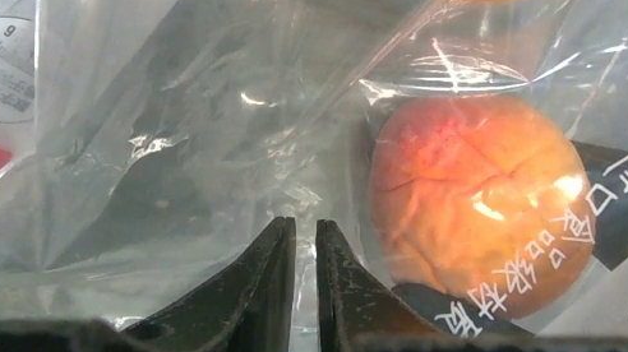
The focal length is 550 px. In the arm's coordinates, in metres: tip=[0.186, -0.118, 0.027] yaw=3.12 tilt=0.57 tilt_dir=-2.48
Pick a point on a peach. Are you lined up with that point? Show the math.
Peach: at (484, 217)
Where the gripper would land: (272, 183)
Gap right in the picture ~ 0.036 m
Gap up in the picture ~ 0.011 m (measured in the arm's xy plane; from this camera angle, the point appears below the landing spot)
Picture right, in the arm's axes = (cos(yaw), sin(yaw)) = (cos(3.12), sin(3.12)) = (-1.000, 0.022)
Picture up, in the arm's axes = (-sin(yaw), cos(yaw)) = (-0.022, -1.000)
Move = gap right * picture right + gap up * picture up = 0.036 * (-1.000, 0.022) + 0.011 * (-0.022, -1.000) = (-0.036, -0.010) m
New position = tip + move = (0.186, -0.118) + (-0.036, -0.010) = (0.150, -0.128) m
Length of the move = sqrt((-0.036)**2 + (-0.010)**2) = 0.037 m
Lined up (within 0.02 m)? 0.037 >= 0.02, so no
